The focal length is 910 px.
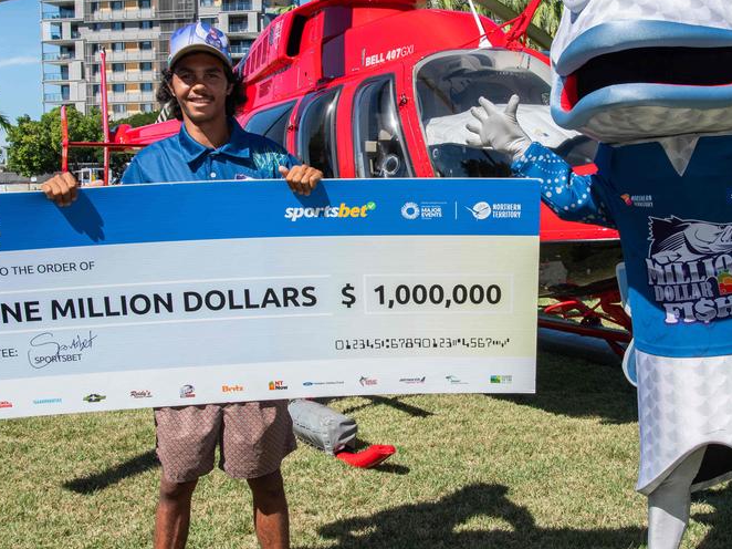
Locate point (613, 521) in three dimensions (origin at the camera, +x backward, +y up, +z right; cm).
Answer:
(-401, -109, 109)

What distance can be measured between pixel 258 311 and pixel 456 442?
2448mm

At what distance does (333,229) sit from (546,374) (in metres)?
4.37

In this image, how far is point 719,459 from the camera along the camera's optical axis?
3.24 metres

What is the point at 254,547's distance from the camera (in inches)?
154

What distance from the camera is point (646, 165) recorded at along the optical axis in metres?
2.94

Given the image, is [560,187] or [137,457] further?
[137,457]

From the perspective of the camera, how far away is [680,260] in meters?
2.95

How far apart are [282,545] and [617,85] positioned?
6.14 feet

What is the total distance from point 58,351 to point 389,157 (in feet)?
9.16

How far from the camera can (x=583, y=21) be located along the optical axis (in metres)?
2.72

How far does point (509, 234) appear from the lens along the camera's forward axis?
3.21 metres

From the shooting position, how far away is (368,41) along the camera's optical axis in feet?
20.1

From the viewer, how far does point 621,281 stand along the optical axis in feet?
10.8

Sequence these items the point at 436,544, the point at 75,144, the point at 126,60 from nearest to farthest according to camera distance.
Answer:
the point at 436,544 < the point at 75,144 < the point at 126,60

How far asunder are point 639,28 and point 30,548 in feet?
10.5

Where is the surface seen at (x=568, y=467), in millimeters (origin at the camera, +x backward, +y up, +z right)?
(-4767, -1013, 1066)

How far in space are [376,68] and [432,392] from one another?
3165 mm

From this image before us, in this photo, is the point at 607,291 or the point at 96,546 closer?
the point at 96,546

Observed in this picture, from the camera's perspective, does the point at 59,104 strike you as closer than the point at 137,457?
No

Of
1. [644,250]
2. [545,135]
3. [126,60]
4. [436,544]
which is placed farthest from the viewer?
[126,60]

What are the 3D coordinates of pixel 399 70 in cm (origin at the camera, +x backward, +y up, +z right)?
(-558, 126, 21)

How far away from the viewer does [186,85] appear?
125 inches
